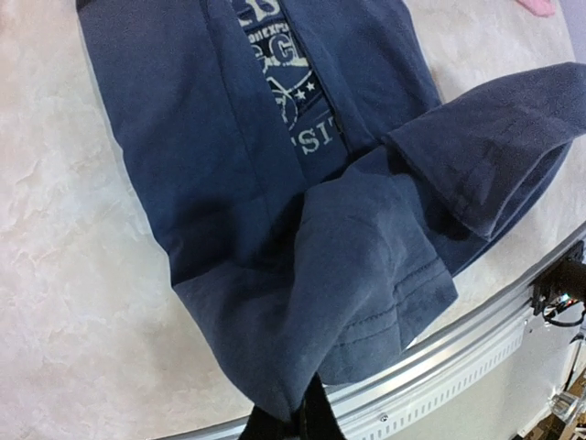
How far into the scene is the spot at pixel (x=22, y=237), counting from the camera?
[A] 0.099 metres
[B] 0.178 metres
B

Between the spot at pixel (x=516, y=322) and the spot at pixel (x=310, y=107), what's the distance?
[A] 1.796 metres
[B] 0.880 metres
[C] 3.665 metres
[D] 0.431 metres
D

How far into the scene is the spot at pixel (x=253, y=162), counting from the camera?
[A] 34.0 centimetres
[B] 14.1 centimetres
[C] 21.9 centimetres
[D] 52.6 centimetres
C

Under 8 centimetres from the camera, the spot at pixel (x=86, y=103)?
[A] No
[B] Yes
A

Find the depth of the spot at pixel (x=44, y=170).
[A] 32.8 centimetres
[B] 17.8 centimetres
B

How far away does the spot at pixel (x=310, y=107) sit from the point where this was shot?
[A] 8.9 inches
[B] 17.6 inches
A

